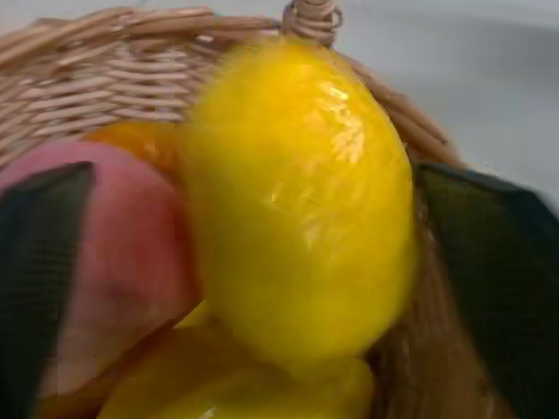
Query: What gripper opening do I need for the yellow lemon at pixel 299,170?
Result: ~4.4 centimetres
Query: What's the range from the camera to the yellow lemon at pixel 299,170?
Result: ~8.5 centimetres
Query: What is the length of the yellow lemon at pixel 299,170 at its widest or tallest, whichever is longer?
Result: ~6.7 centimetres
